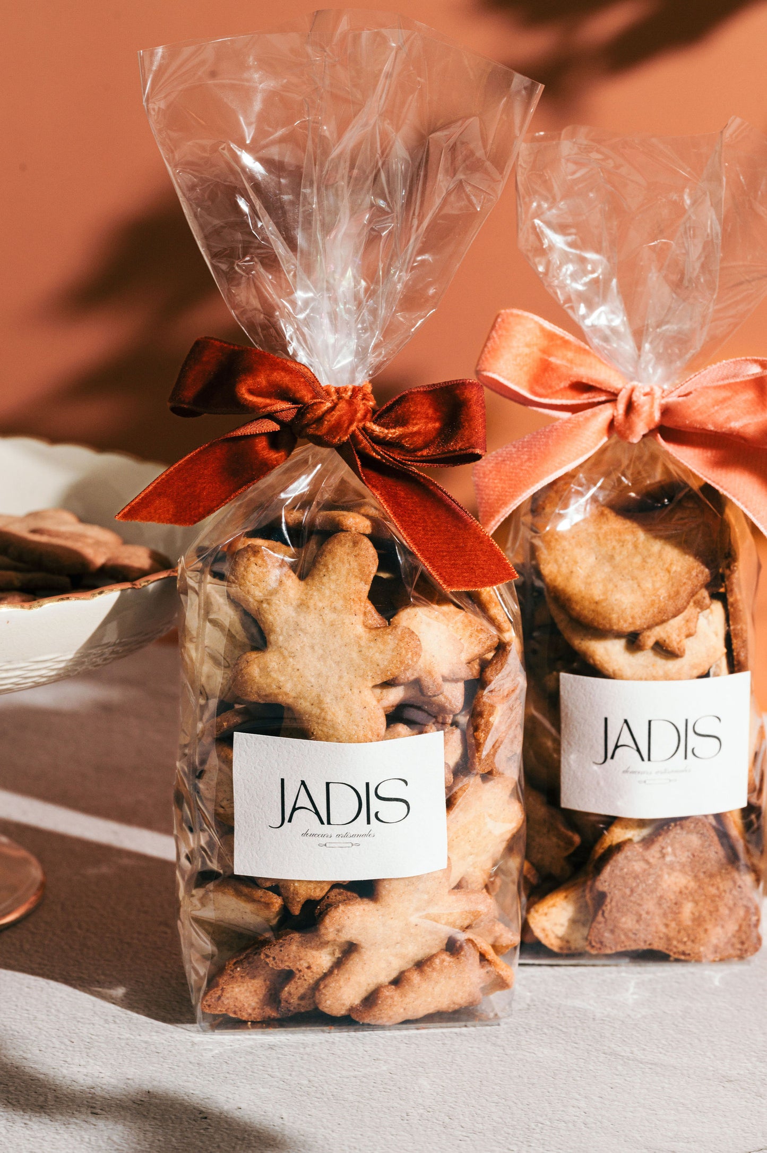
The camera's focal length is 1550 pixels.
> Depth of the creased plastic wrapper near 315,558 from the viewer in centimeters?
43.7
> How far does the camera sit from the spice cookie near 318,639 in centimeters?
42.6
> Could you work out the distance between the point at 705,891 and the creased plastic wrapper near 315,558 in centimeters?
16.2
